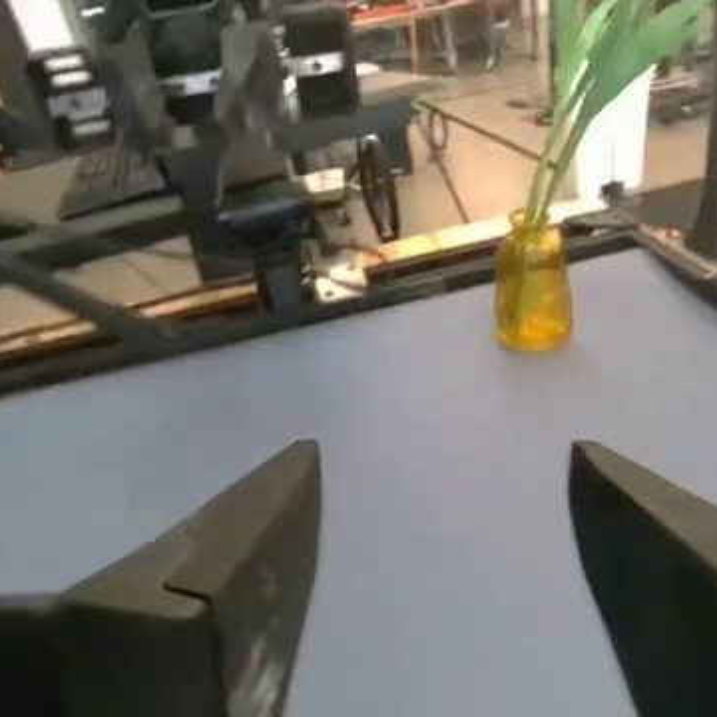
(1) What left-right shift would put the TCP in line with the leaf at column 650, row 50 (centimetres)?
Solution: It's 15.6 centimetres right.
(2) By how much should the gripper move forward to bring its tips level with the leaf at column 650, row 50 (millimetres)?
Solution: Estimated 357 millimetres.
